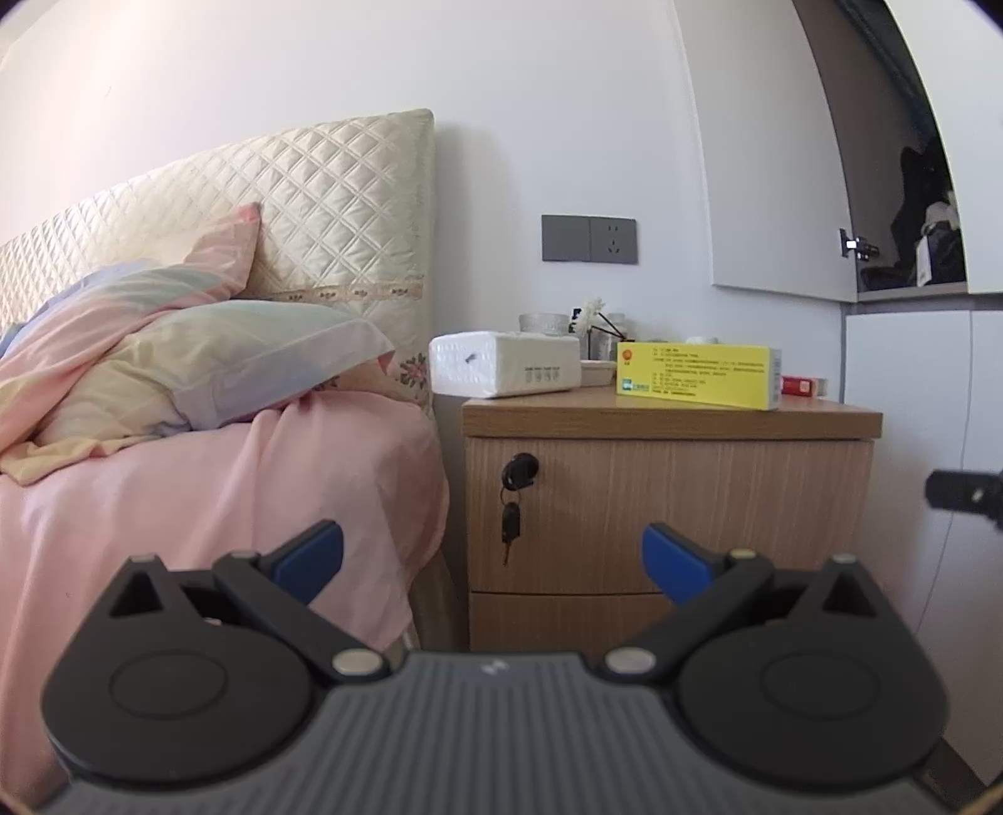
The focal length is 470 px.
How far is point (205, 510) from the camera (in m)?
0.198
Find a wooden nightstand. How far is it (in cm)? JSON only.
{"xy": [778, 482], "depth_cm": 35.0}
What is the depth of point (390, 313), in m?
0.652
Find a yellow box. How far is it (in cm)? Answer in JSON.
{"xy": [712, 375], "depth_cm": 36.3}
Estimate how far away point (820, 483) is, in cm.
34.6
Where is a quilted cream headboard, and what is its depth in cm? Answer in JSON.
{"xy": [343, 194], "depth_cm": 63.3}
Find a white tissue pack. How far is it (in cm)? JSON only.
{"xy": [471, 363], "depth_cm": 40.4}
